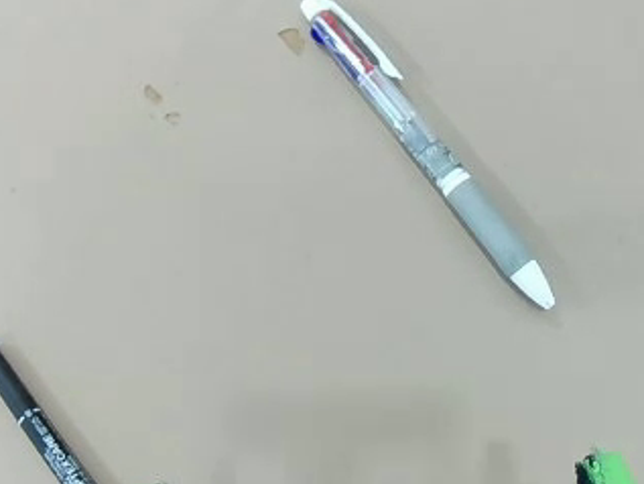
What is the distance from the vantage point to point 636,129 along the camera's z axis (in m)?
0.242

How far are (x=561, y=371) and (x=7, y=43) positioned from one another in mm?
265

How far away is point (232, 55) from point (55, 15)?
0.291 ft

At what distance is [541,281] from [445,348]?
0.039m

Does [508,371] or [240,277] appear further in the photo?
[240,277]

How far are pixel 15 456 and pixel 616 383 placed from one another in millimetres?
228

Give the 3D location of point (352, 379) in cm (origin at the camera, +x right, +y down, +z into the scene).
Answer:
(1.0, 4.7, 24.7)

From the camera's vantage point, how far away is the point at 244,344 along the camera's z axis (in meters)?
0.257

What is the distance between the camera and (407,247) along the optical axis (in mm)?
251

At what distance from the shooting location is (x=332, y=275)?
255 millimetres

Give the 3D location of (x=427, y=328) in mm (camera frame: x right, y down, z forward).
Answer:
(36, 29, 245)

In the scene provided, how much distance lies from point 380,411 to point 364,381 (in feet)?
0.039

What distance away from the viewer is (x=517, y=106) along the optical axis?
25.2 centimetres

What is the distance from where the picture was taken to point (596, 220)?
0.787ft

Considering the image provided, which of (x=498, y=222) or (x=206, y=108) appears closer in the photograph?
(x=498, y=222)

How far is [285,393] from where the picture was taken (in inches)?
9.88

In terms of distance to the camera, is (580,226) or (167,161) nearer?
(580,226)

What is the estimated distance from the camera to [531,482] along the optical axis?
0.753ft

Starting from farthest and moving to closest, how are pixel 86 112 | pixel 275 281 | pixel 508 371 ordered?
pixel 86 112, pixel 275 281, pixel 508 371

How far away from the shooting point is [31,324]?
0.275 metres

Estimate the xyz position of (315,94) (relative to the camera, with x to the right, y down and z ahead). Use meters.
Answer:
(-0.002, -0.054, 0.267)

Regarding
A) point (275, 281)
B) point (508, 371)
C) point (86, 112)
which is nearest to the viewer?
point (508, 371)
